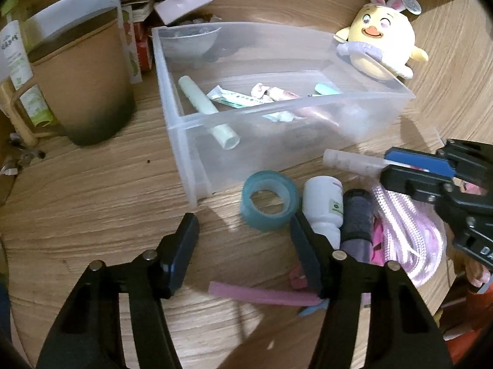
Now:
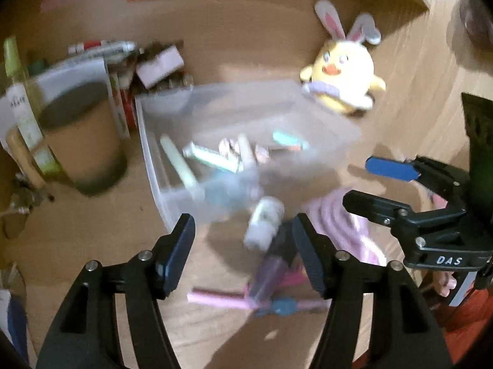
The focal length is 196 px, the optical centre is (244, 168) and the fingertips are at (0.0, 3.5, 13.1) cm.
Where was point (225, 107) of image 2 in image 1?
[256, 55]
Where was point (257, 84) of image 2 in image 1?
[297, 29]
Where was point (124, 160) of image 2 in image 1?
[132, 103]
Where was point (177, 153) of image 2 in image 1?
[200, 94]
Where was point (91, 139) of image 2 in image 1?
[90, 69]
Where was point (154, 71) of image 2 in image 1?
[177, 7]
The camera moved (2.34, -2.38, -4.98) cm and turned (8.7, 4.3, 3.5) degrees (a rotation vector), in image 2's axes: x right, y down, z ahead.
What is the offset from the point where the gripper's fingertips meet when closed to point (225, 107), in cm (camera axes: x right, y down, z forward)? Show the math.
In image 1: (256, 55)
Lens distortion: too large to triangulate
Depth by eye ≈ 28.9 cm
Right of the camera ≈ -2.9 cm
Down from the camera ≈ -9.3 cm
Offset = (right, down, depth) - fingertips = (-2.9, -9.3, 28.9) - (0.0, 3.5, 13.1) = (-2.9, -12.8, 15.8) cm
Is that point where the fingertips would close? no
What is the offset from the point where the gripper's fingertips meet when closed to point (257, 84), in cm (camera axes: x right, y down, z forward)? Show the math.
In image 1: (297, 29)
Lens distortion: too large to triangulate
Depth by eye ≈ 28.5 cm
Right of the camera ≈ 2.0 cm
Down from the camera ≈ -13.0 cm
Offset = (right, down, depth) - fingertips = (2.0, -13.0, 28.5) - (0.0, 3.5, 13.1) = (2.0, -16.5, 15.4) cm
Is that point where the fingertips would close? no
